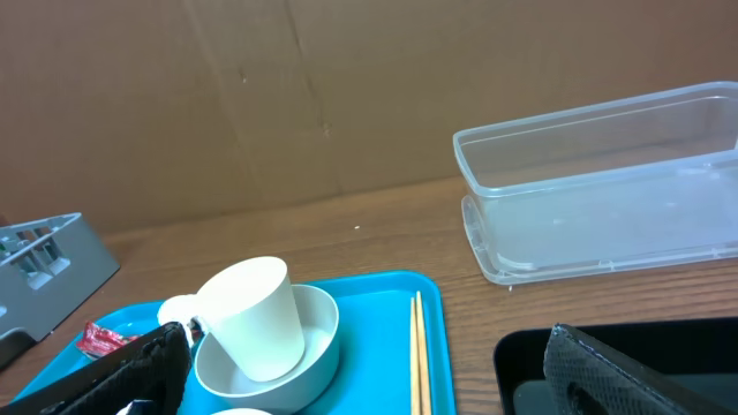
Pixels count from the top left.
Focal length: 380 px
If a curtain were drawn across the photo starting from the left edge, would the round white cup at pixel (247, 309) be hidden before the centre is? yes
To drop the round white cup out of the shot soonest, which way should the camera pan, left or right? right
